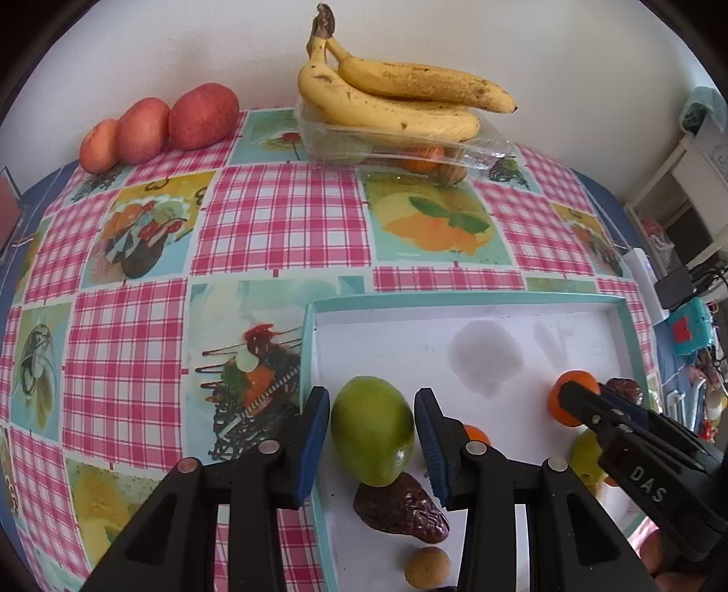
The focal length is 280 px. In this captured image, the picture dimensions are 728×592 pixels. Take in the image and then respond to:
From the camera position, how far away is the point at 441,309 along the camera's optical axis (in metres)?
0.17

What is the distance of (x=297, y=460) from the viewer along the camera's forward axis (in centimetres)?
7.2

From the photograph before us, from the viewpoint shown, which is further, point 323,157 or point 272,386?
point 323,157

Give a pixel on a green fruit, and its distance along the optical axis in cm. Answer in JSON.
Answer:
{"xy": [372, 427], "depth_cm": 10.1}

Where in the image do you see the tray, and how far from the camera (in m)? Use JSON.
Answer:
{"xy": [307, 355], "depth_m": 0.126}

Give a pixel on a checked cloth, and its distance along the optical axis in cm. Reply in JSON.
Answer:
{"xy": [128, 327], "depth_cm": 13.8}

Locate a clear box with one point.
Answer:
[410, 147]

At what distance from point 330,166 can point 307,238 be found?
0.09 metres

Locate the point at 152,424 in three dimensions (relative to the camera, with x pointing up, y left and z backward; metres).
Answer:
(-0.062, 0.130, -0.122)

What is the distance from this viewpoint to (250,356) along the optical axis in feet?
0.49

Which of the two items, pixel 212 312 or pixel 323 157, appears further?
pixel 323 157

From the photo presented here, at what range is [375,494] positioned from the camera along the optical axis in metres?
0.11

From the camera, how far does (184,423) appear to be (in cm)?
12.8

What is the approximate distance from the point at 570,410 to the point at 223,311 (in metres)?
0.22

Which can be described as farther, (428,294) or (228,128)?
(228,128)

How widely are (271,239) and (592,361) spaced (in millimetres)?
280

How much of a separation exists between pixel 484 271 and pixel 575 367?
11.3 cm

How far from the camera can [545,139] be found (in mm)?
312

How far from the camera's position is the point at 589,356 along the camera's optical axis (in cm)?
18.9

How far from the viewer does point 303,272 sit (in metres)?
0.17

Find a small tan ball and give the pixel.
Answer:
(427, 566)

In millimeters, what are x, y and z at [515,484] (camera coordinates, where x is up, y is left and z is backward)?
(-47, -42, -61)
